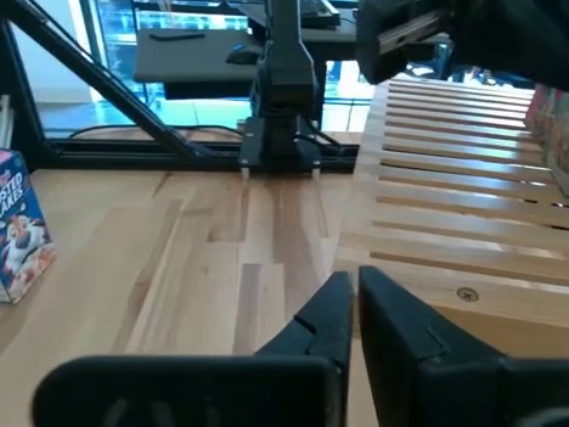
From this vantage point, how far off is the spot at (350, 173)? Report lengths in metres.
0.623m.

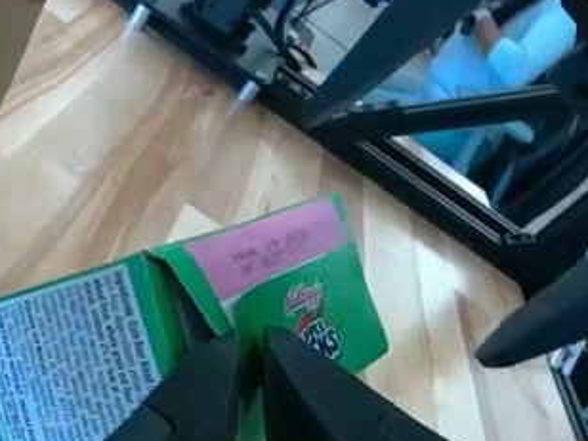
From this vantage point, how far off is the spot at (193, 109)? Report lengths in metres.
0.447m.

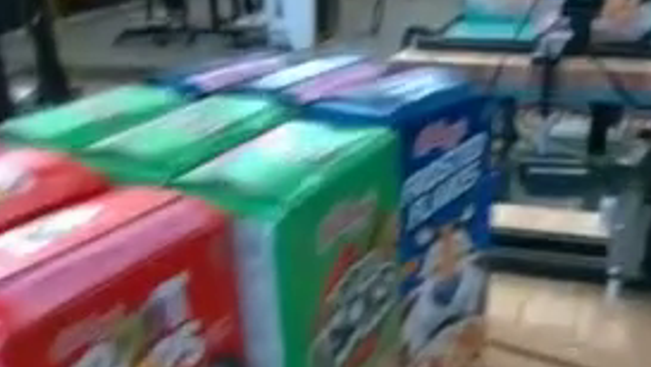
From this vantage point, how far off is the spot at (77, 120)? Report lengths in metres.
0.271m.

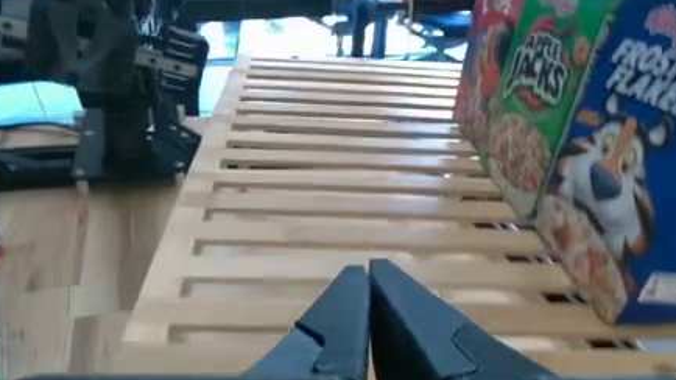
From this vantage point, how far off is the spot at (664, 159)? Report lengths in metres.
0.180m.

